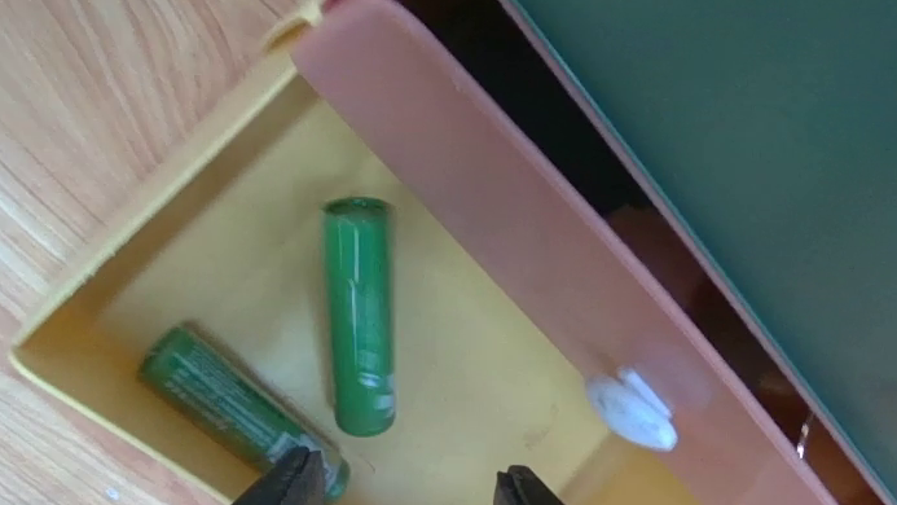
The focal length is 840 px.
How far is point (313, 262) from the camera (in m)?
0.252
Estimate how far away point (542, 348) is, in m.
0.280
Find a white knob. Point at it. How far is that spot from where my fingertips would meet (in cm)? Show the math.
Where the fingertips would meet: pixel (409, 474), depth ≈ 14.9 cm
White knob: pixel (629, 412), depth ≈ 16.8 cm
Ahead = object depth - fingertip depth = 16.8 - 14.9 = 1.9 cm
Right of the fingertips ≈ 4.4 cm
Down from the fingertips ≈ -1.0 cm
Straight-line distance = √(ahead² + right² + down²) = √(1.9² + 4.4² + (-1.0)²) = 4.9 cm
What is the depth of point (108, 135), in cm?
22.4
